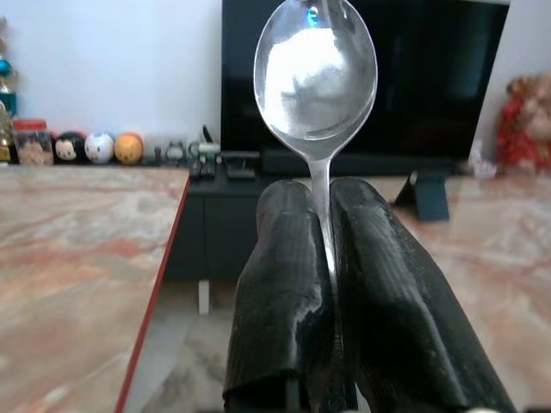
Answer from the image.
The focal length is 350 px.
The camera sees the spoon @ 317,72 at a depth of 114 mm.
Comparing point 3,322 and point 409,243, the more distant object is point 3,322.
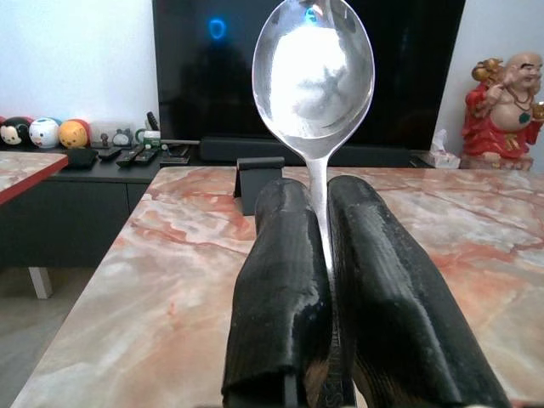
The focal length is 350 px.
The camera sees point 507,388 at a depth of 242 mm.
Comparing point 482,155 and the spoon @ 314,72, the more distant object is point 482,155.
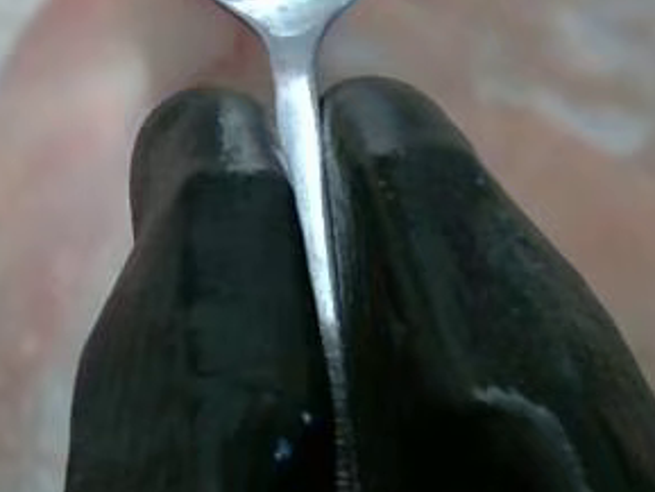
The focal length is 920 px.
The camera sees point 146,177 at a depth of 87 mm.
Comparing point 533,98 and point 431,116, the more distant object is point 533,98.
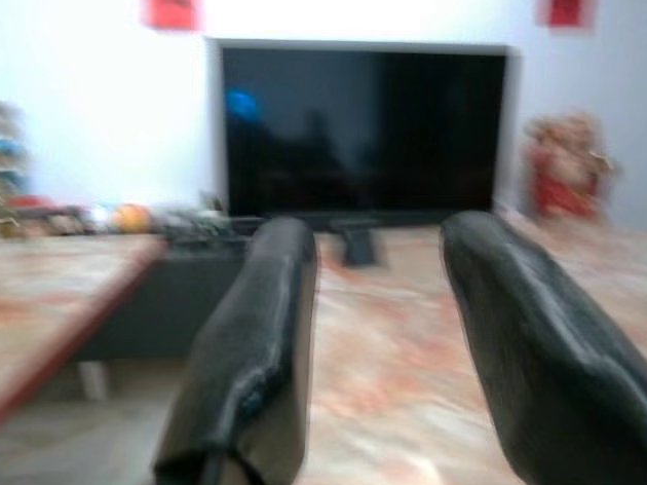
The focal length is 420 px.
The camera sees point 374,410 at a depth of 356 mm.
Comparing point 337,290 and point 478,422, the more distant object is point 337,290.
